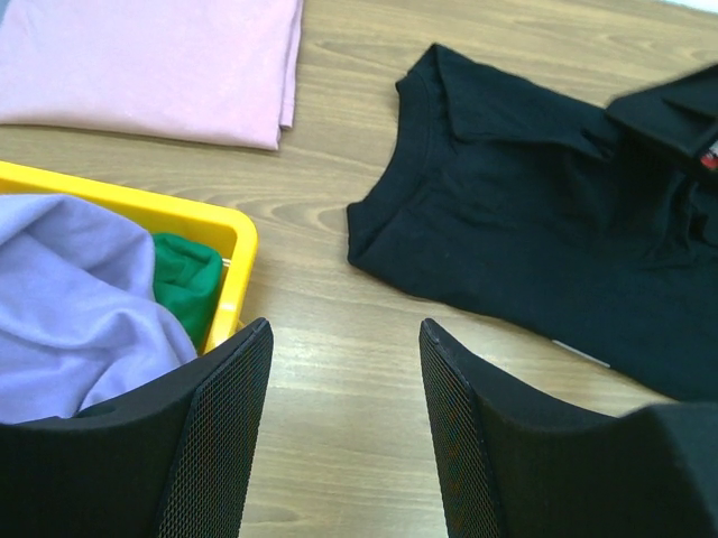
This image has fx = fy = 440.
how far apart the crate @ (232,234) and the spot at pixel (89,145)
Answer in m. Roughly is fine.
0.17 m.
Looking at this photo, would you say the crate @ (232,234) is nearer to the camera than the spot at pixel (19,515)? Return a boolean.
False
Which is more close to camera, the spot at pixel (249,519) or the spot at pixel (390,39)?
The spot at pixel (249,519).
